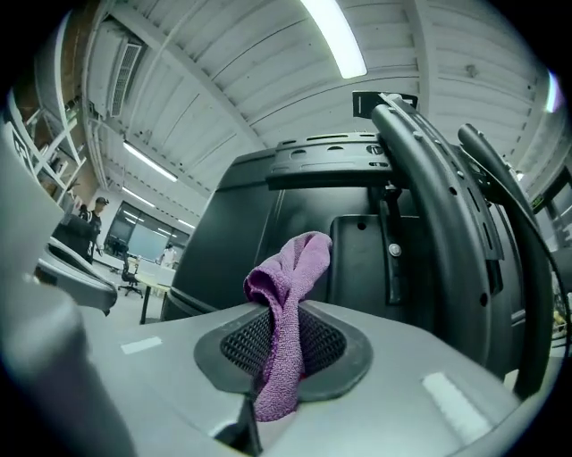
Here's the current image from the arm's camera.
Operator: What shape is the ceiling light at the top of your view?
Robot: It is a long, narrow strip.
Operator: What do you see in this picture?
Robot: A purple cloth hangs in front of a large dark piece of equipment with curved black parts, inside a bright room with a white ceiling, strip lights and shelves off to the left.
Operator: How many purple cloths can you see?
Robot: I can see one purple cloth.
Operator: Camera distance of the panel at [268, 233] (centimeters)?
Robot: 26.3 cm
